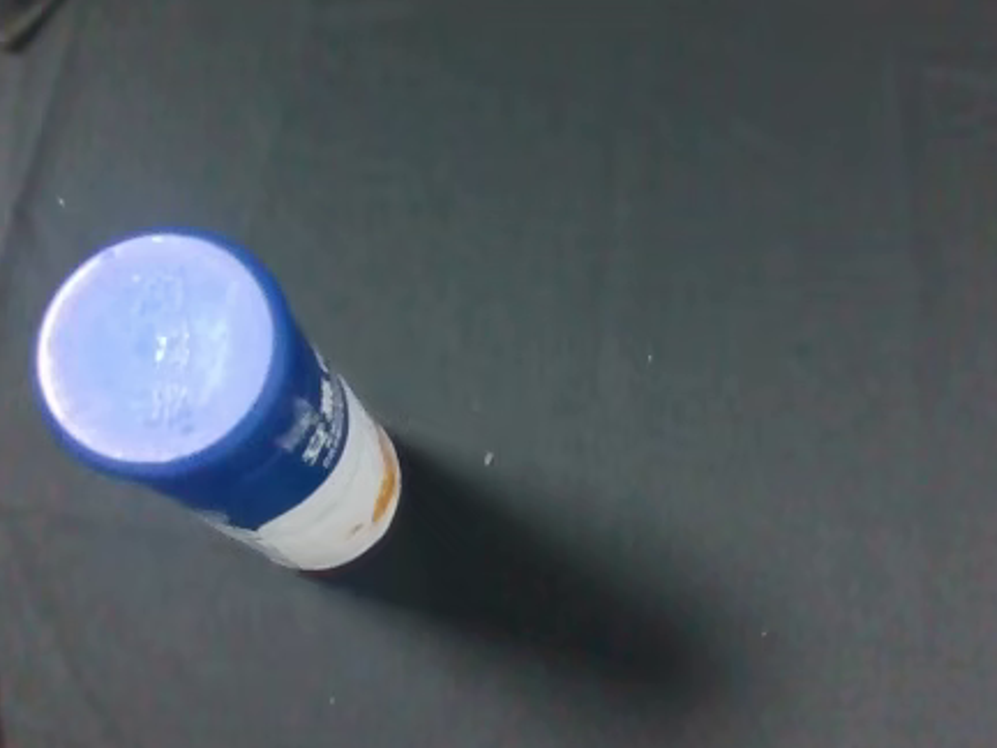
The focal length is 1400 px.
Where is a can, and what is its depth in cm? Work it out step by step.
Pixel: (178, 375)
Endpoints: (175, 499), (281, 294)
Size in the image = √((281 − 175)² + (499 − 294)²) = 231 px
True size ≈ 4.6 cm
Distance from the camera = focal length × true size / size in the image = 1400 × 4.6 / 231 = 27.9 cm
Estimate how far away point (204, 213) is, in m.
0.479
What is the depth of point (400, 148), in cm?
48.5
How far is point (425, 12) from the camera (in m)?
0.504
